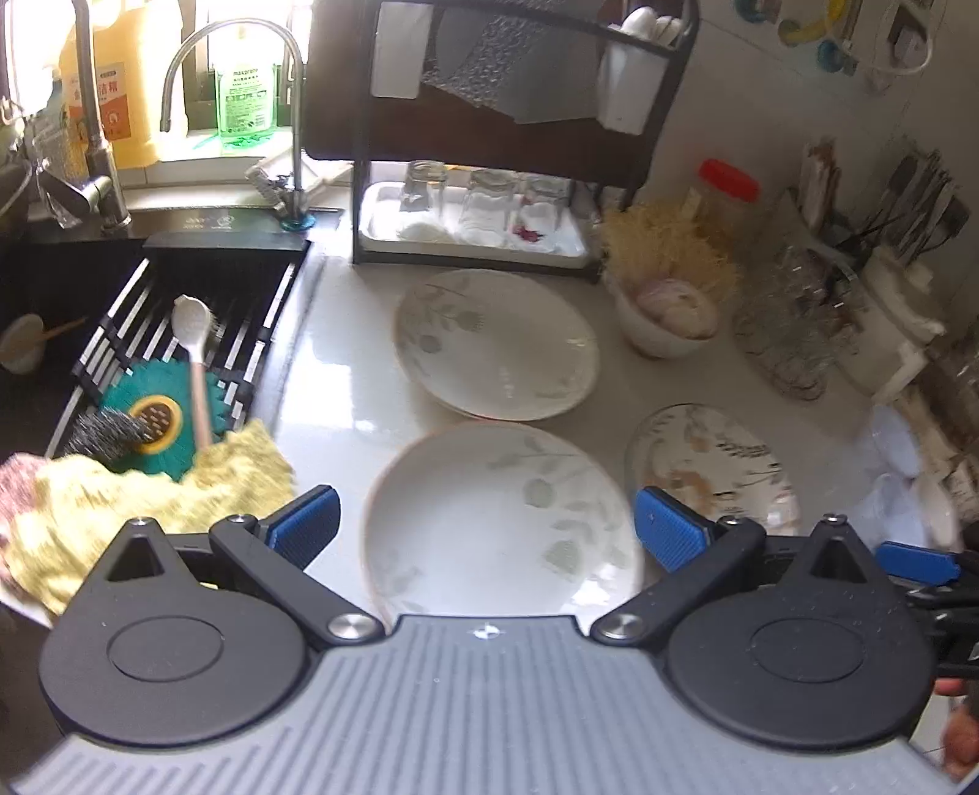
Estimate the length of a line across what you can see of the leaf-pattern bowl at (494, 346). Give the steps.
True size ~ 18.0 cm
Opposite edges: (395, 336), (598, 354)
Size in the image = sqrt((598 - 395)**2 + (354 - 336)**2) = 204 px
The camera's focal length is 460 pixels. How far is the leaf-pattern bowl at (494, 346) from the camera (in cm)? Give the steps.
Distance from the camera = focal length * true size / size in the image = 460 * 18.0 / 204 = 40.6 cm
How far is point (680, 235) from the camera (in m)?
0.431
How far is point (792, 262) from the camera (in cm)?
45.0
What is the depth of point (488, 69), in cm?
33.8
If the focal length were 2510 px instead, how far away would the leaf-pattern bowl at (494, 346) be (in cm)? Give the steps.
Distance from the camera = focal length * true size / size in the image = 2510 * 18.0 / 204 = 221.5 cm
